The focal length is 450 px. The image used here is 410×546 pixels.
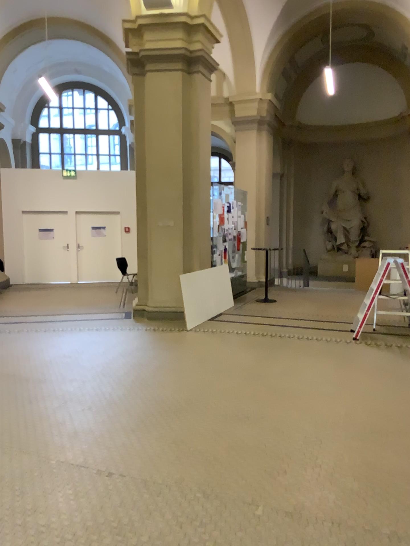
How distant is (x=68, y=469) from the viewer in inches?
111

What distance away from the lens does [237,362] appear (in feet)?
16.3

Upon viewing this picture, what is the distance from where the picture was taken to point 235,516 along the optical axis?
2369 mm

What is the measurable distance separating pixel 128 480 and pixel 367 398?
7.41 ft

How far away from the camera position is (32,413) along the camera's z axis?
3639 mm

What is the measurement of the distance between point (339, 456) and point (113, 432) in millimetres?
1593

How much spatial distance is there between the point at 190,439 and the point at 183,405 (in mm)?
621

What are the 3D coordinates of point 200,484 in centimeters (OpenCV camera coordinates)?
(-3, 125, 265)

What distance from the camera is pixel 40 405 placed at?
150 inches

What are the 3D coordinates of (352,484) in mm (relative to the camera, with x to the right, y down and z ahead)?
(859, 1249, 2646)

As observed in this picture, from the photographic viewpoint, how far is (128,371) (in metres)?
4.66

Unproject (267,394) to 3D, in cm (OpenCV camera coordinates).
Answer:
(55, 111, 405)

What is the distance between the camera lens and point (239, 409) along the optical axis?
3.72 metres

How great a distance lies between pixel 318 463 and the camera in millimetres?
2883

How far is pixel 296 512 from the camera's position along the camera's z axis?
7.87ft
